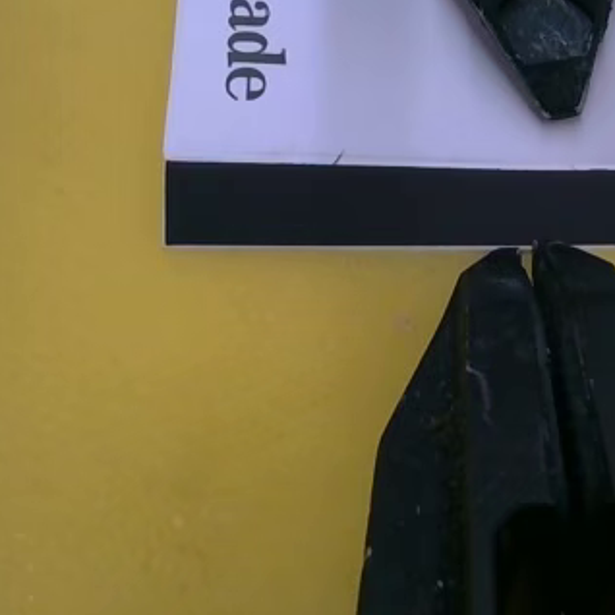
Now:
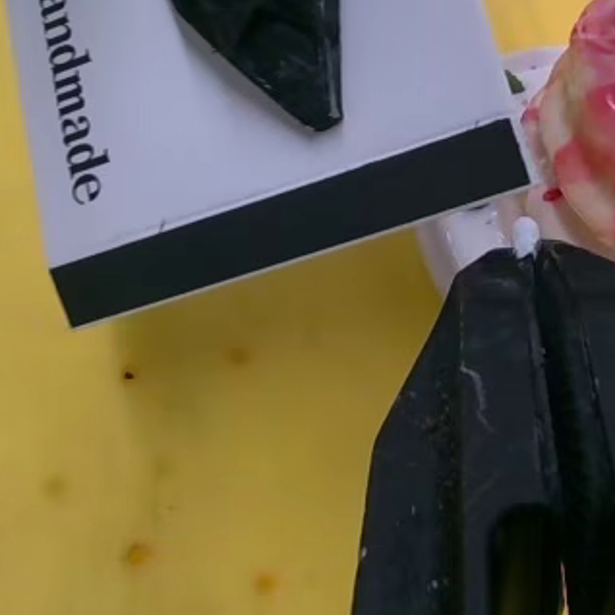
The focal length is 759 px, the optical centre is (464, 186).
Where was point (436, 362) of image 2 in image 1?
on the gripper
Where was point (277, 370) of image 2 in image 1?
out of view
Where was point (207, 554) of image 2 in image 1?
out of view
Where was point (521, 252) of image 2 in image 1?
on the gripper
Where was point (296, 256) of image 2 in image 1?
moved
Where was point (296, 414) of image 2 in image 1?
out of view
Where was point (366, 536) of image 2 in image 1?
on the gripper
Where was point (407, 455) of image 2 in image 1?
on the gripper
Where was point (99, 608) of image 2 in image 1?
out of view
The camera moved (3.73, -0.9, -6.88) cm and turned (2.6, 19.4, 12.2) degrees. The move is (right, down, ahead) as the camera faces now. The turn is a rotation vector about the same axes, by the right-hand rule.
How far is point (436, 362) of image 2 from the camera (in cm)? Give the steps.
Same point in image 1: it moves with the camera, so can't triangulate
Depth: about 7.3 cm
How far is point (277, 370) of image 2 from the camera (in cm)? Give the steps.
Same point in image 1: out of view, so can't triangulate
Depth: about 16.6 cm
